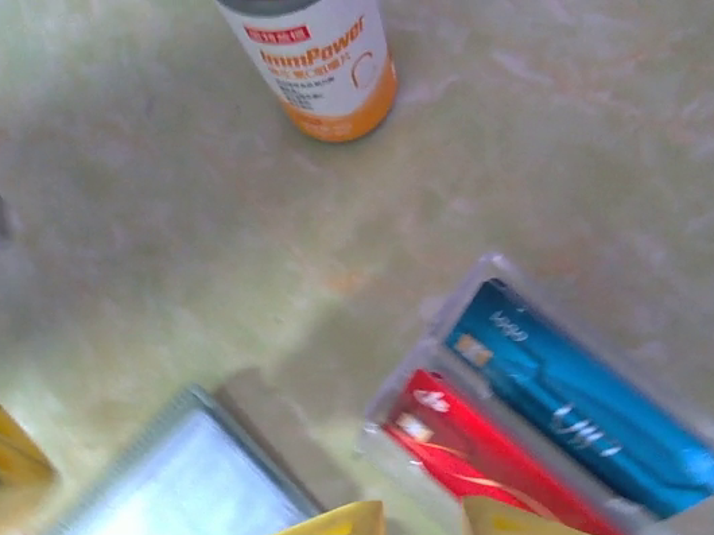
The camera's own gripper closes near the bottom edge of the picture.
- Lateral offset, tool tip to the orange-capped bottle near (314, 55)?
a) left by 0.034 m b) right by 0.034 m
- a
- What's the remaining forward stroke to the boxed credit cards near (570, 399)?
a) 0.063 m b) 0.045 m
- a
- How far apart sideways are the gripper tips and the boxed credit cards near (570, 399), and in what direction?
a) right by 0.046 m b) left by 0.046 m
- a
